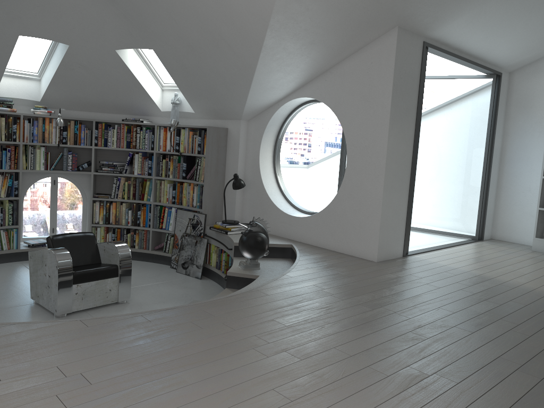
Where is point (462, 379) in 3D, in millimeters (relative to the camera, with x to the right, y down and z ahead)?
(997, 993, 2465)

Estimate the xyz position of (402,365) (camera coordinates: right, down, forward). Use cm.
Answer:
(72, 96, 259)

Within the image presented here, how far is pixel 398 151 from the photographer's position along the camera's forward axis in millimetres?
5051

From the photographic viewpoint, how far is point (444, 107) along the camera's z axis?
27.3 m

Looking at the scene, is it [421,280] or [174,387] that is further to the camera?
[421,280]

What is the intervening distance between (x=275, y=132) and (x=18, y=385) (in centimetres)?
476

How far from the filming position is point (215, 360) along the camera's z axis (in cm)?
249

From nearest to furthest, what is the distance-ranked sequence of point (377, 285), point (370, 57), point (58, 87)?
point (377, 285) < point (370, 57) < point (58, 87)

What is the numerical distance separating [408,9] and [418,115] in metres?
1.19

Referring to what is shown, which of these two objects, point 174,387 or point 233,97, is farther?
point 233,97

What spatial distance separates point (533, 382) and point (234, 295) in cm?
200

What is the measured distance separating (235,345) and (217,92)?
3.96 metres

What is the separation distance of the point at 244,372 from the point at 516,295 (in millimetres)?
2871

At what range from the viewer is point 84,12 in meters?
5.46

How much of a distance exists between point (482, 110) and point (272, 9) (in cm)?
2573

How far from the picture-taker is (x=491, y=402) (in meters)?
2.25

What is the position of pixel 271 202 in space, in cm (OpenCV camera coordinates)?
(0, 17, 617)

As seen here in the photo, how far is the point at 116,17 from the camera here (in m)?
5.46

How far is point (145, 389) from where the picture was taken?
84.8 inches

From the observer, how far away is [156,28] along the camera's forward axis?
5.29 m

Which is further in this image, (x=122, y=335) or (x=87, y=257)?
(x=87, y=257)

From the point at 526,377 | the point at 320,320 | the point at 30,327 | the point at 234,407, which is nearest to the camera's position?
the point at 234,407

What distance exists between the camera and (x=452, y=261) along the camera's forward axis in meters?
5.33
